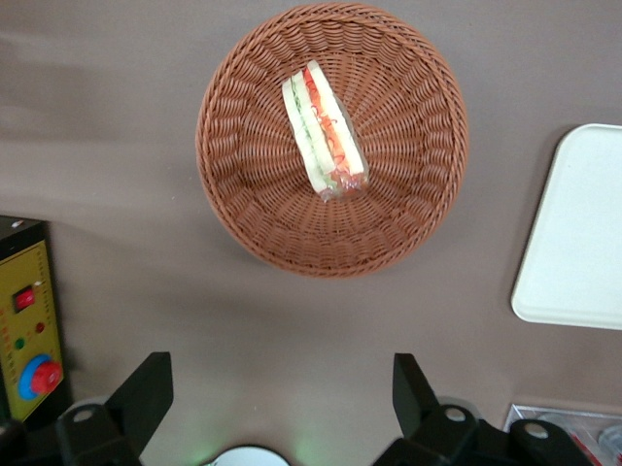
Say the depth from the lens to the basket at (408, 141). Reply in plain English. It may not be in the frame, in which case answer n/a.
The z-distance from the camera to the basket at (408, 141) is 0.437 meters.
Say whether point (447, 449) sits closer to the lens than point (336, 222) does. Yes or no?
Yes.
